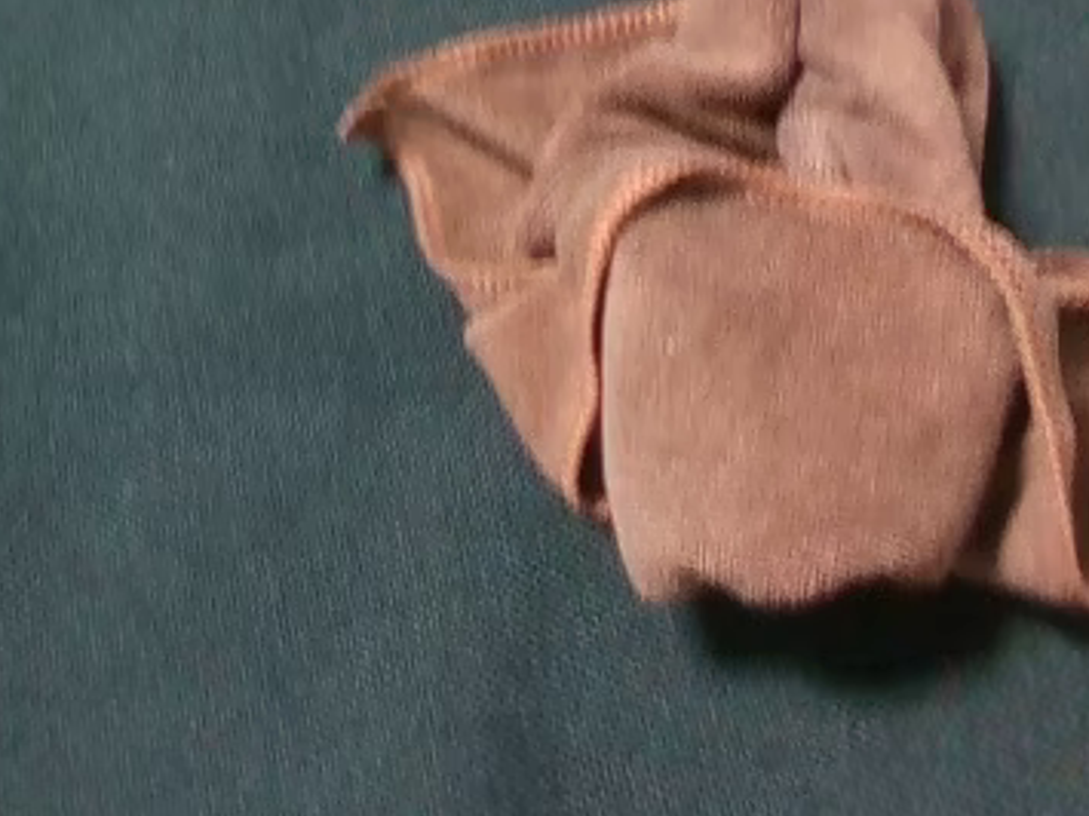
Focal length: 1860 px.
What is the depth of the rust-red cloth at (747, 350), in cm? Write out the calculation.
Physical size ~ 10.2 cm
Endpoints: (563, 496), (983, 165)
Size in pixels = sqrt((983 - 563)**2 + (496 - 165)**2) = 535 px
Depth = focal length * physical size / size in pixels = 1860 * 10.2 / 535 = 35.5 cm
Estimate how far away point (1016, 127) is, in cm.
40.2
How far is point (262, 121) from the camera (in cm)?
43.5
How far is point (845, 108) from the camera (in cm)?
36.9
